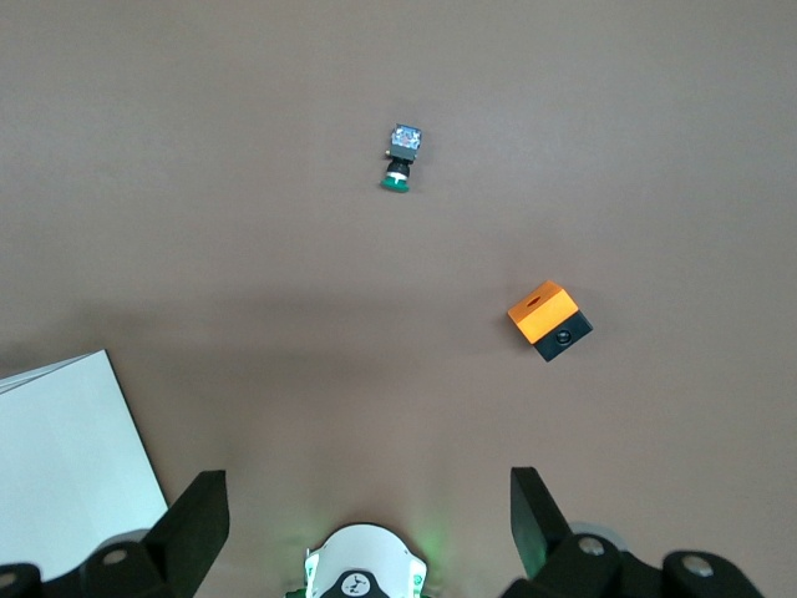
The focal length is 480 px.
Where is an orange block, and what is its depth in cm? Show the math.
Location: (549, 305)
Opposite edges: (519, 329), (566, 292)
Size in the image = √((566 − 519)² + (329 − 292)²) = 60 px
Physical size ≈ 7.2 cm
Distance from the camera = focal length × physical size ÷ size in the image = 480 × 7.2 ÷ 60 = 57.6 cm
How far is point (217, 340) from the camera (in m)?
0.698
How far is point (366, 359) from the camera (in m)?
0.692
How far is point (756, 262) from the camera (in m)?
0.637
